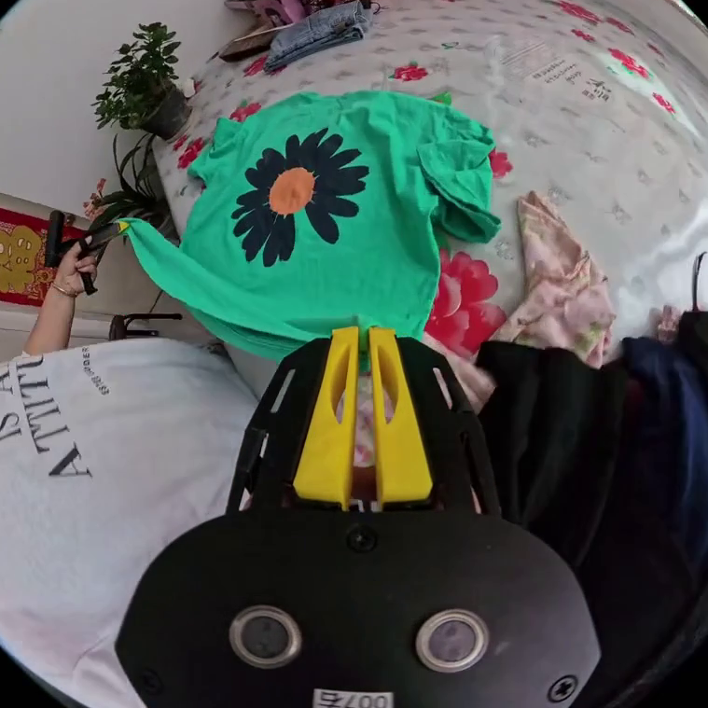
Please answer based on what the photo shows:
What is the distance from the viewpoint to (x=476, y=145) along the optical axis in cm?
35.2

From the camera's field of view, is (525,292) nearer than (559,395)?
No

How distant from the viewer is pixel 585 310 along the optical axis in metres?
0.275

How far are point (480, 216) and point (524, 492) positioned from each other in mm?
364

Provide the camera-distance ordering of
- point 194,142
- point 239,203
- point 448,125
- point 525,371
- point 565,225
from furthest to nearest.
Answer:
point 194,142, point 239,203, point 448,125, point 565,225, point 525,371

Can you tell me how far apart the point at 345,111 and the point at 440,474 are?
72.6 centimetres

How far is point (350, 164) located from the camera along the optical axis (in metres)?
0.456

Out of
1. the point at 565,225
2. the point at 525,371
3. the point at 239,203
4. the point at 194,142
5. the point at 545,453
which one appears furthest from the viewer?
the point at 194,142

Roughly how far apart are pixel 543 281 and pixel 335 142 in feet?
1.687

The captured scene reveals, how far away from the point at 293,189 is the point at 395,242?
10.93 inches

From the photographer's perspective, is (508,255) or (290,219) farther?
(290,219)

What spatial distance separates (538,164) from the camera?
338 mm

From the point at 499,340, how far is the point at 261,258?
0.482m

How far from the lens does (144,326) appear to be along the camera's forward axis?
6.512 feet

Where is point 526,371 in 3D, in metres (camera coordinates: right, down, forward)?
(0.190, 0.022, 0.253)

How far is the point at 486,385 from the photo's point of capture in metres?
0.316

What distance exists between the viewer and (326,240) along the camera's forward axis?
46.8 cm

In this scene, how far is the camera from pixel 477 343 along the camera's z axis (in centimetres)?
38.8

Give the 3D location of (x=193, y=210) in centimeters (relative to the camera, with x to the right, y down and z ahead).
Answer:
(-47.3, -41.3, 60.7)

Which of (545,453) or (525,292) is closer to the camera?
(545,453)

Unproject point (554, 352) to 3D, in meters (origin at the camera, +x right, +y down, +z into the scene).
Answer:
(0.239, 0.002, 0.259)

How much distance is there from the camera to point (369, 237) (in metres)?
0.442

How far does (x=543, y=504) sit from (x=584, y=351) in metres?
0.226
